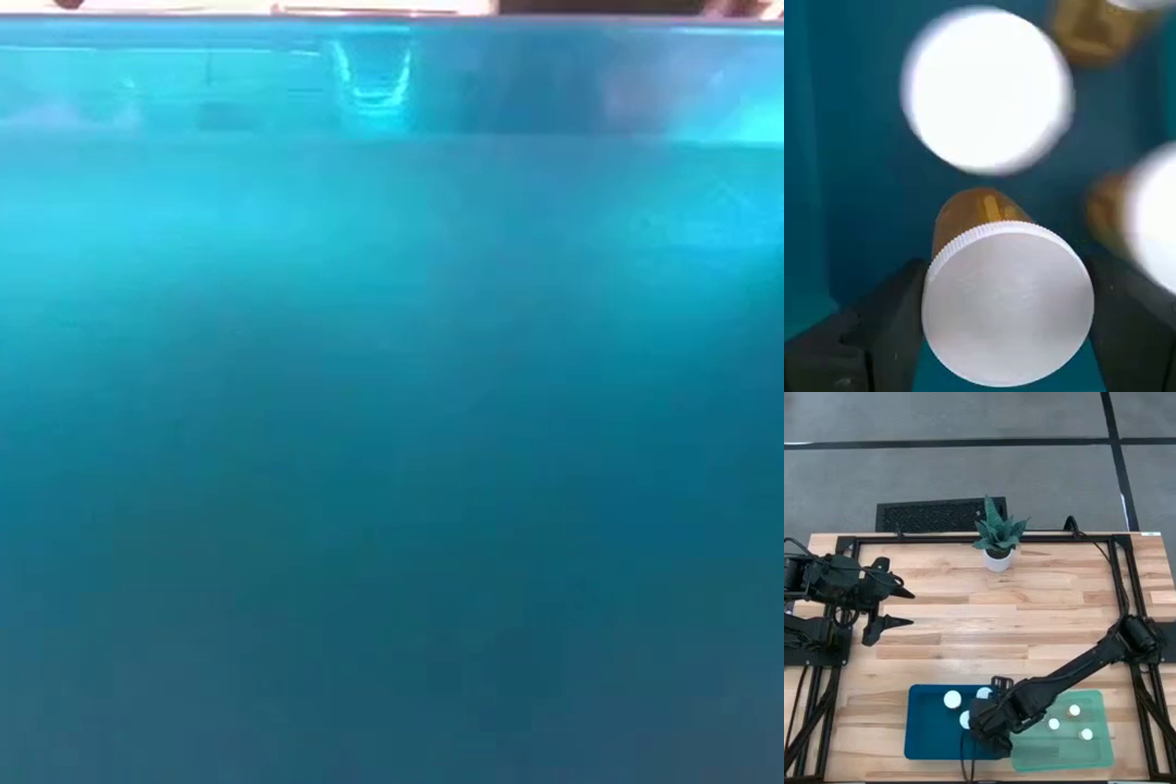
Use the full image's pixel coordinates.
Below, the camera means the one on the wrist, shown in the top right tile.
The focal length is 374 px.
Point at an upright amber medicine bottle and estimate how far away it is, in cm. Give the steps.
Location: (1006, 302)
Edge pixels: (926, 275), (1093, 308)
Apparent size = sqrt((1093 - 926)**2 + (308 - 275)**2) = 170 px
Actual size ~ 4.2 cm
Distance from the camera = focal length * actual size / apparent size = 374 * 4.2 / 170 = 9.2 cm
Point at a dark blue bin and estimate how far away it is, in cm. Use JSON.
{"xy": [855, 173], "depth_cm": 18.1}
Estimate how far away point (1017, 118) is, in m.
0.102
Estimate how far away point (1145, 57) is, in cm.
16.7
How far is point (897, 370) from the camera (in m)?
0.077
